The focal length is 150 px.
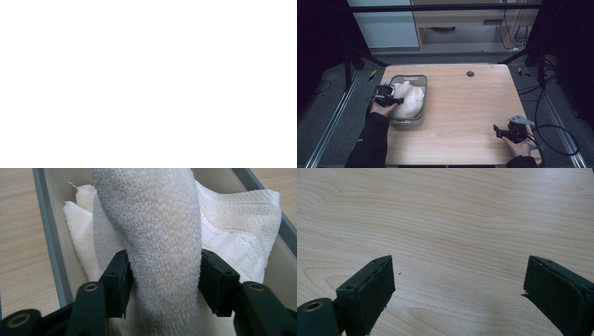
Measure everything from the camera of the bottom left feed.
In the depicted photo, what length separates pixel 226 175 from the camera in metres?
0.169

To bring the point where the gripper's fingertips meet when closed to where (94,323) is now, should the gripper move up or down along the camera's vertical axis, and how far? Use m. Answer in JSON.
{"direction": "down", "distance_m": 0.016}

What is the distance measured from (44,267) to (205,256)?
203 mm

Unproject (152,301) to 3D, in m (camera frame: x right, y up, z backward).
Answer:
(0.002, -0.027, -0.082)

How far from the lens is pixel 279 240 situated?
5.56 inches

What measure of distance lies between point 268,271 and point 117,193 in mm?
175

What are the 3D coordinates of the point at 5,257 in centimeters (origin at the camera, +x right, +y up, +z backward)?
(-18.8, -0.7, -19.9)

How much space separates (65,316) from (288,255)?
0.181m

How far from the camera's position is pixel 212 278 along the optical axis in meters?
0.077

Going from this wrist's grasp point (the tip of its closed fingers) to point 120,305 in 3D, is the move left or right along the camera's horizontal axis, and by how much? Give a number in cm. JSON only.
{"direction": "left", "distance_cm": 2.3}

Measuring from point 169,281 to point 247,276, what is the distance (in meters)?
0.077

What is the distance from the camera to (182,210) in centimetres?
7.4

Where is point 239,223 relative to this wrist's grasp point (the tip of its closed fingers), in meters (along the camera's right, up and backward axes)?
(0.069, 0.033, -0.017)

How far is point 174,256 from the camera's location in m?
0.075

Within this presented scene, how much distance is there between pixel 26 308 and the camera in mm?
182

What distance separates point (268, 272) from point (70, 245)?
7.95 inches

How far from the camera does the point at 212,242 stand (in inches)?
4.99

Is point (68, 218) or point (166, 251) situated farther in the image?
point (68, 218)

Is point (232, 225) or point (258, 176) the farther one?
point (258, 176)

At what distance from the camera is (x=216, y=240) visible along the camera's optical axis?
12.7cm

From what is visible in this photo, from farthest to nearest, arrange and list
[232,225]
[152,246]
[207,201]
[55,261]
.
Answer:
[207,201], [232,225], [55,261], [152,246]

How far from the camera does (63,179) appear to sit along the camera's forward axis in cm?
18.0

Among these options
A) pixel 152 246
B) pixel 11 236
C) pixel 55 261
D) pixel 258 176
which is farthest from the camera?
pixel 258 176

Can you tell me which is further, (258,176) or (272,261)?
(258,176)

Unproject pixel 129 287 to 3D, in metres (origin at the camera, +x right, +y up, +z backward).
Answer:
(-0.011, -0.020, -0.085)

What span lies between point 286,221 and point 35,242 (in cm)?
28.8

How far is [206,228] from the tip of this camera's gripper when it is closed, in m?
0.058
